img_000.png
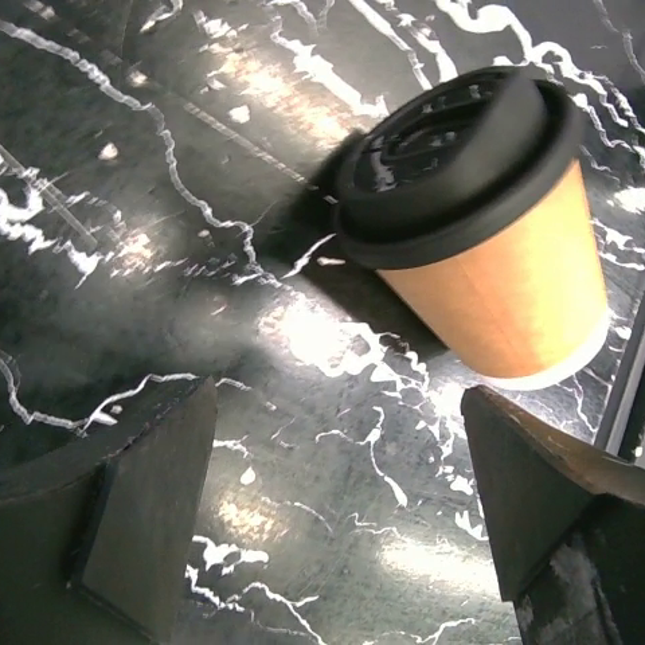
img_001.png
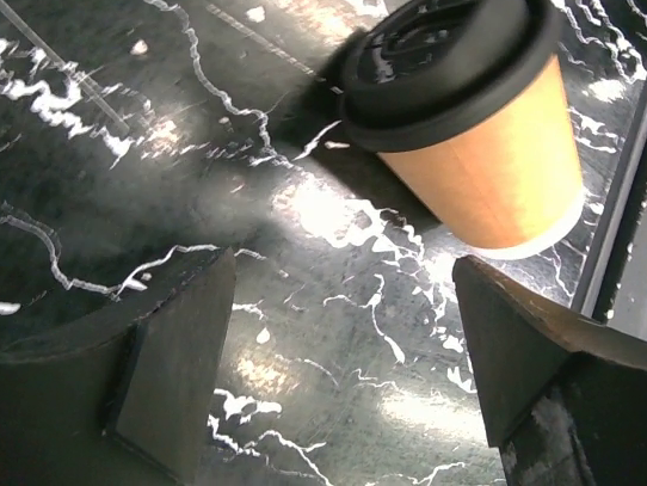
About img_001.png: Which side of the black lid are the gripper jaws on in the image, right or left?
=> Left.
